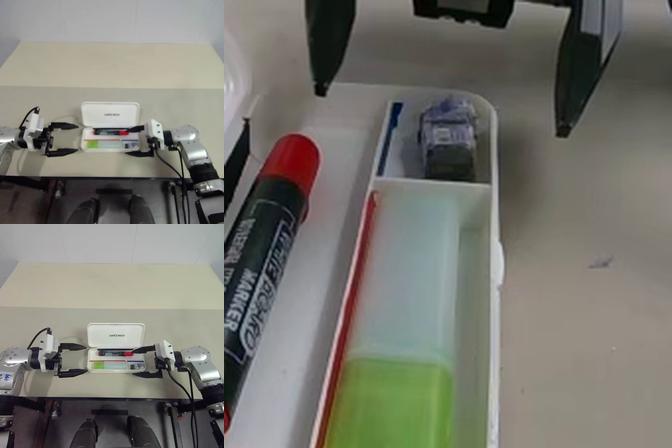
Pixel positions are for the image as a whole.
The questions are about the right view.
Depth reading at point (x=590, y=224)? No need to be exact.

The depth is 28 centimeters.

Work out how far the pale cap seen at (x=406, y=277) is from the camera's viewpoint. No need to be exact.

Approximately 22 centimeters.

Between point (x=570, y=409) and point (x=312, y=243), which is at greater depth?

Point (x=312, y=243) is the farther one.

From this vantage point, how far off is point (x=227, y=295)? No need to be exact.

That's 21 centimeters.

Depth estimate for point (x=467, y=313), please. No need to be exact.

Close to 22 centimeters.

